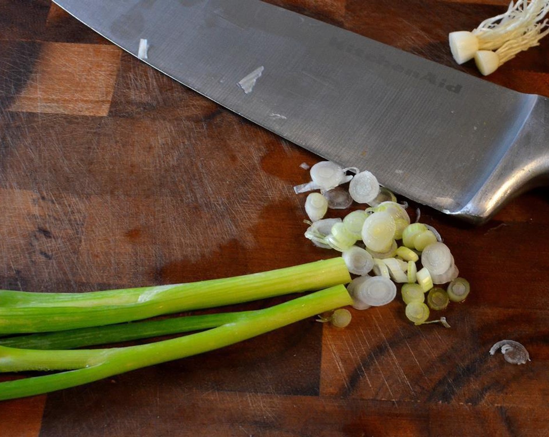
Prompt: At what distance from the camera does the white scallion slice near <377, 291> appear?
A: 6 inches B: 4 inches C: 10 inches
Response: C

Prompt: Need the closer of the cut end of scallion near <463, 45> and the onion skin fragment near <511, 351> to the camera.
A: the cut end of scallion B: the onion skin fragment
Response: B

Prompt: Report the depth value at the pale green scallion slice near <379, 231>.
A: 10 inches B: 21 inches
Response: A

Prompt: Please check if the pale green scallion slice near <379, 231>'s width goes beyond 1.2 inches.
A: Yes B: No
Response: B

